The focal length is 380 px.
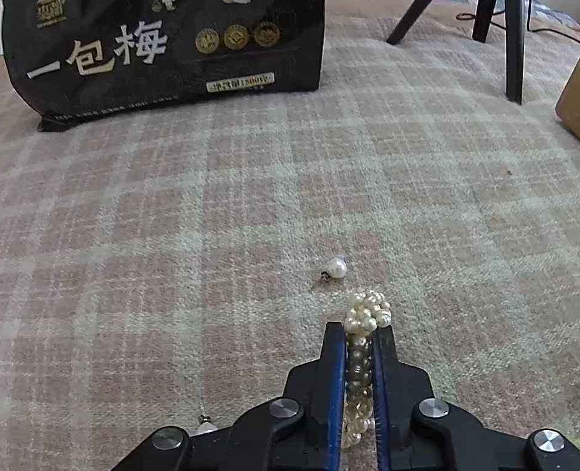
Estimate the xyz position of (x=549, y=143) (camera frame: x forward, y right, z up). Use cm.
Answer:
(21.4, 18.2, 6.8)

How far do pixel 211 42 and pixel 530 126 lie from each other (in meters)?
0.233

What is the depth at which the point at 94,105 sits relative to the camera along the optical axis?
239mm

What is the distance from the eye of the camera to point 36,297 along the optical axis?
0.155 meters

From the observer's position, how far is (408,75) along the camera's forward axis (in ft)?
0.882

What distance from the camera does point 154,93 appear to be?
0.239m

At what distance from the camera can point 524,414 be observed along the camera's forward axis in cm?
11.2

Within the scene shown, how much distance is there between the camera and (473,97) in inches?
9.83

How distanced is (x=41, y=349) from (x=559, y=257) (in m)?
0.256

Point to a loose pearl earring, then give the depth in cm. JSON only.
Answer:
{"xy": [335, 268], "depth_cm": 15.5}

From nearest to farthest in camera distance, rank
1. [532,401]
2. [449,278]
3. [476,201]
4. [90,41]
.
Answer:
1. [532,401]
2. [449,278]
3. [476,201]
4. [90,41]

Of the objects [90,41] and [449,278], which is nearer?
[449,278]

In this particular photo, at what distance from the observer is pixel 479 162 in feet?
0.661

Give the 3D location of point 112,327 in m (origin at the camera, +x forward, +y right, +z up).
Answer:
(0.146, -0.078, -0.038)

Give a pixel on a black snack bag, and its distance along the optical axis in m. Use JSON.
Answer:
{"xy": [165, 8], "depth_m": 0.204}

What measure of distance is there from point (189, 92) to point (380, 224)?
0.533ft

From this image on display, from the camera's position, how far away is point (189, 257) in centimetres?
16.7

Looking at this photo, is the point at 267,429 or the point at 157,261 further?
the point at 157,261

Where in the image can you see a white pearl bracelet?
(367, 308)

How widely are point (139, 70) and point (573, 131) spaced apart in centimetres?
32.4
